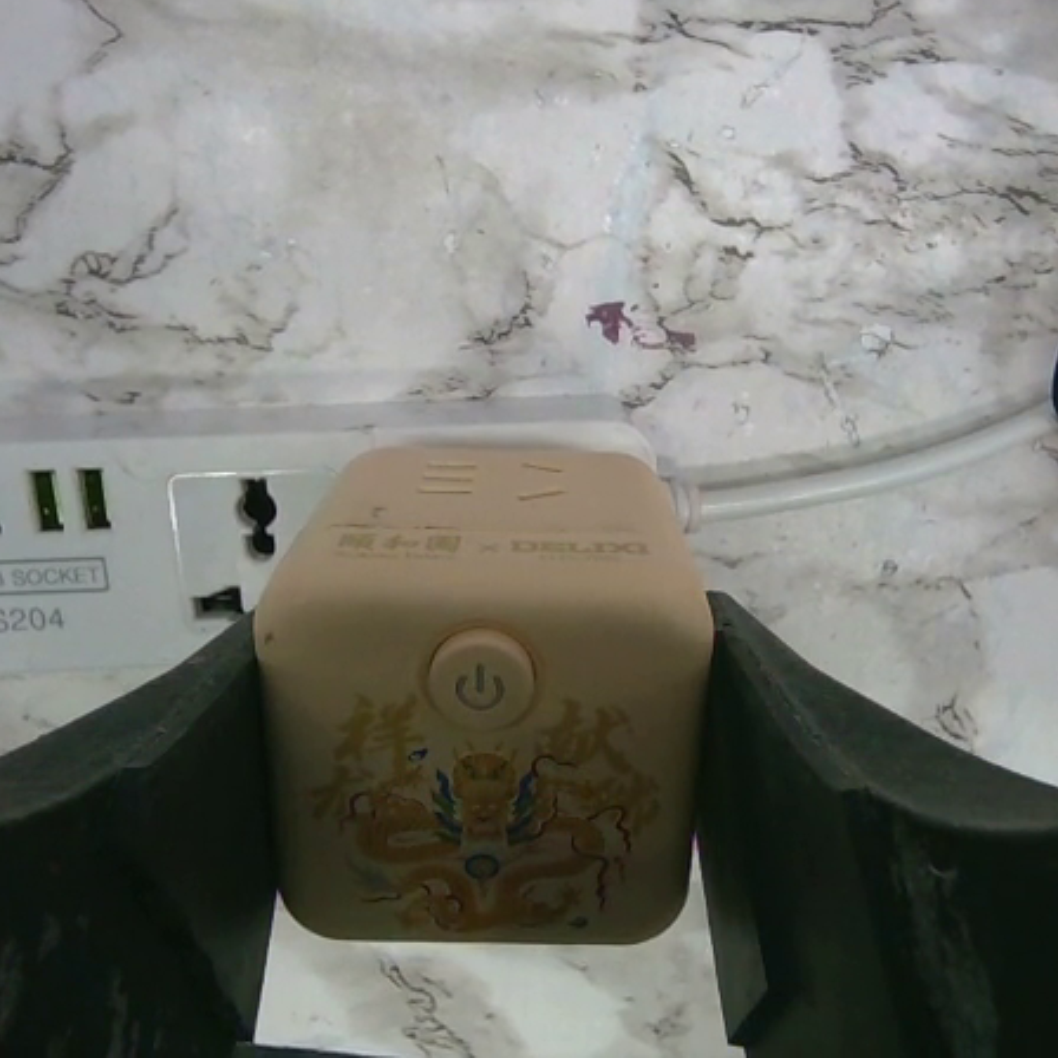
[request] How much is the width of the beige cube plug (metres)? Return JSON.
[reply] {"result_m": 0.054}
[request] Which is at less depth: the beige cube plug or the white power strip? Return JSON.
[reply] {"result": "beige cube plug"}
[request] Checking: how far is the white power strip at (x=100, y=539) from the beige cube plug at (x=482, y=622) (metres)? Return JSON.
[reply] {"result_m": 0.129}
